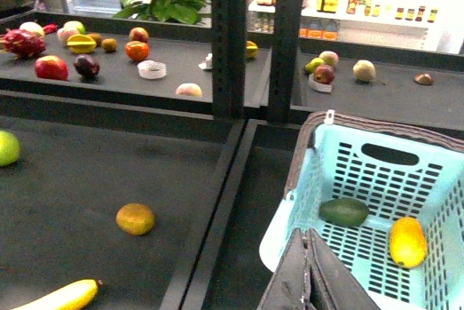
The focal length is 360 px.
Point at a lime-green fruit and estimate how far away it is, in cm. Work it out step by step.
Pixel: (0, 146)
Endpoints: (1, 130), (1, 166)
Span in pixels = 166 - 130 = 36 px
Real span ≈ 8.3 cm
Distance from the camera = focal length · real span / span in pixels = 360 · 8.3 / 36 = 83.0 cm
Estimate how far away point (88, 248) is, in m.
0.646
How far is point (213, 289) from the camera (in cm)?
57.1
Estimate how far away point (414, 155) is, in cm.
67.2
